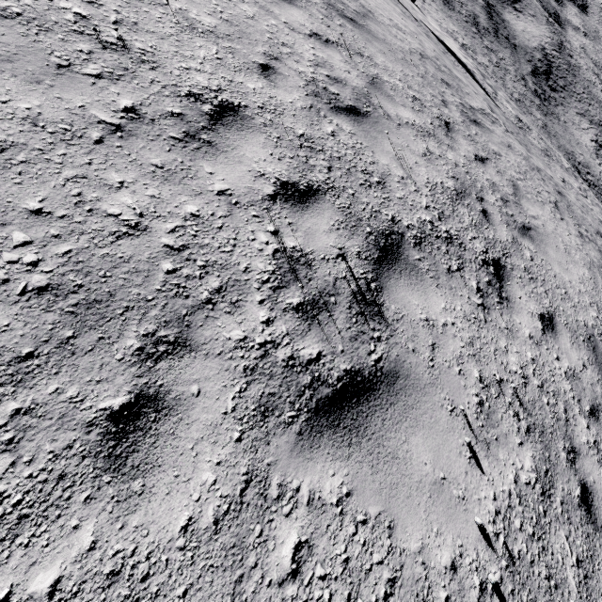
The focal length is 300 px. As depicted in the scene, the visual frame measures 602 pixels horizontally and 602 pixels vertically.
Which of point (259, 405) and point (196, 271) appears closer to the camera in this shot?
point (259, 405)

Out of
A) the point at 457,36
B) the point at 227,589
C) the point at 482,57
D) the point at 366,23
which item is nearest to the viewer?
the point at 227,589

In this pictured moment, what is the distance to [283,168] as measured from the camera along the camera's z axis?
118 inches

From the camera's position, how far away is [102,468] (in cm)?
139

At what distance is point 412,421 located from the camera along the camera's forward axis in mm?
2365

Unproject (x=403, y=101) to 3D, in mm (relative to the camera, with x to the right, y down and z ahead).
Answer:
(2017, -3914, 5895)

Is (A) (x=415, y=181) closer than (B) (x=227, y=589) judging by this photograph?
No

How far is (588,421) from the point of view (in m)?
3.62

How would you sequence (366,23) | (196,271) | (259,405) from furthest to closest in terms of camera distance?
(366,23), (196,271), (259,405)

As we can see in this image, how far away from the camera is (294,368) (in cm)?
210

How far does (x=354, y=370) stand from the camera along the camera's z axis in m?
2.33

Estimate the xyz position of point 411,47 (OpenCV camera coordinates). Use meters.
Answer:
(3.19, -7.32, 8.70)

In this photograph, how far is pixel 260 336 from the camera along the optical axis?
2.08m

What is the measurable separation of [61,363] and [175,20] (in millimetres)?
3740

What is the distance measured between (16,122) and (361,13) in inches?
346

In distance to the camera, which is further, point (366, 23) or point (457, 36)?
point (457, 36)

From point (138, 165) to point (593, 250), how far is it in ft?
34.8

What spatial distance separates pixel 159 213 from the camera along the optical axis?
2115mm

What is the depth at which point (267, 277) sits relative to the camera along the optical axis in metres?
2.33

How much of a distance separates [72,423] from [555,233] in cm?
885

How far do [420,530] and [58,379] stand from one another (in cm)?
233

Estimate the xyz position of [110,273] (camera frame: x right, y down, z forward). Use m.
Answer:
(-1.13, -0.17, 1.79)

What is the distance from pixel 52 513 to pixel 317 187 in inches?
120
